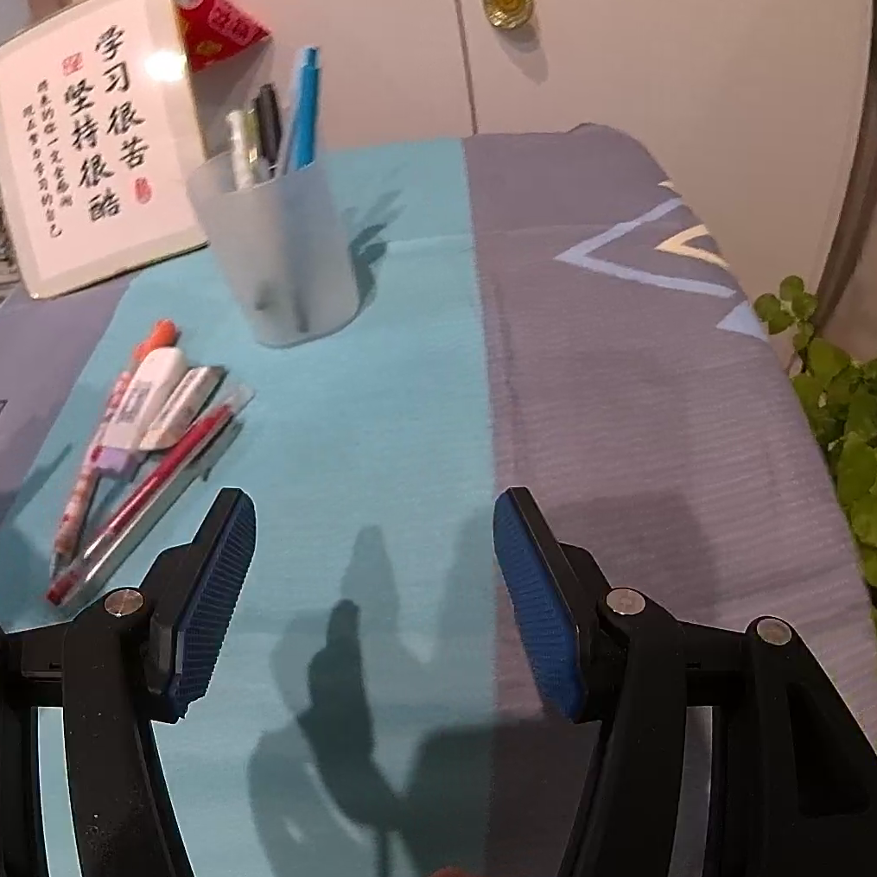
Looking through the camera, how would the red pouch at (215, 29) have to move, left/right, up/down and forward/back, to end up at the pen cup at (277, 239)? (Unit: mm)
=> 139 right, then 323 down, then 263 back
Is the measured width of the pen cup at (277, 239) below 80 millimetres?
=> yes
